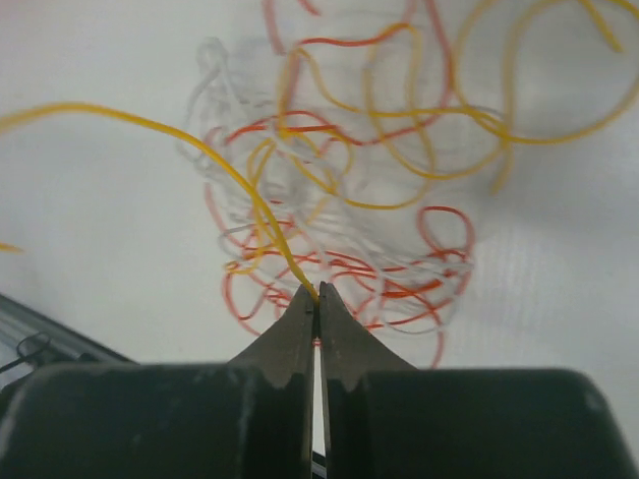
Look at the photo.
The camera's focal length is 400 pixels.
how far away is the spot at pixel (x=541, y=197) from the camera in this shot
17.4 centimetres
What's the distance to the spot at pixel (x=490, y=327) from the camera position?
20.4 centimetres
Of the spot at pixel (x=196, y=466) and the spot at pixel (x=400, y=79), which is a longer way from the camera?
the spot at pixel (x=400, y=79)
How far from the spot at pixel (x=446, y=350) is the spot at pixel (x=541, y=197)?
9.8 centimetres
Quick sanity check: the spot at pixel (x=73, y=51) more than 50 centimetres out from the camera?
no
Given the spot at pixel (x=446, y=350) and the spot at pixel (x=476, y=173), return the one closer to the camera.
the spot at pixel (x=476, y=173)
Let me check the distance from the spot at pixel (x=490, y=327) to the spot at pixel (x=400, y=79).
13.3 centimetres
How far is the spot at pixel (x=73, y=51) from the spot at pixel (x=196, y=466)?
37.6 centimetres
